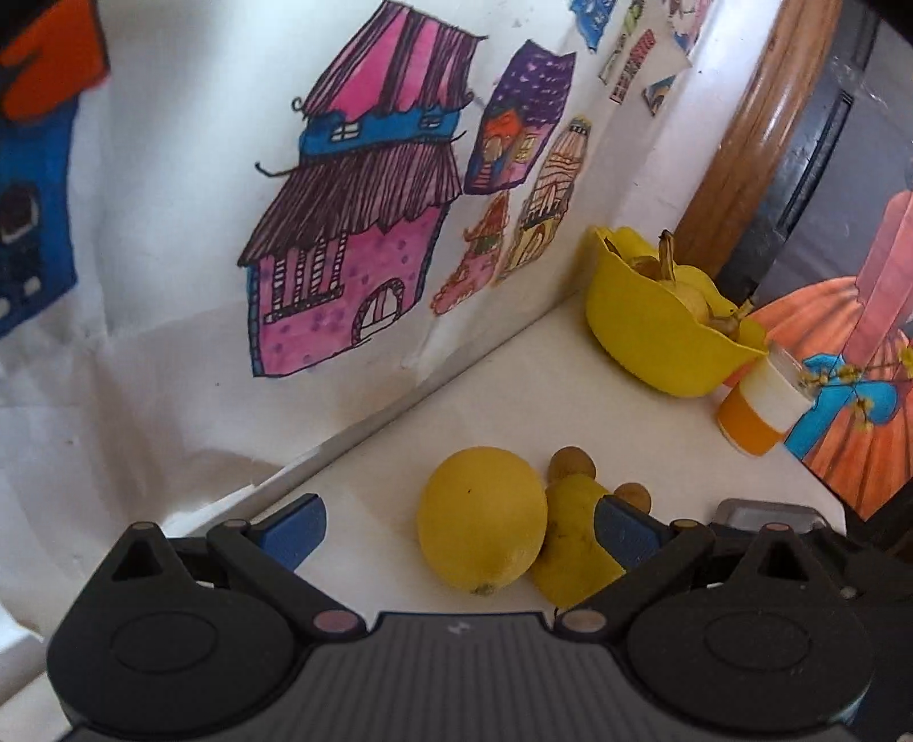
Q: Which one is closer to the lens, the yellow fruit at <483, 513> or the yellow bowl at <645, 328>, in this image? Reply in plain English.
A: Going with the yellow fruit.
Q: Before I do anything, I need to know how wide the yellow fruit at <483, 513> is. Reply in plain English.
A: About 50 mm.
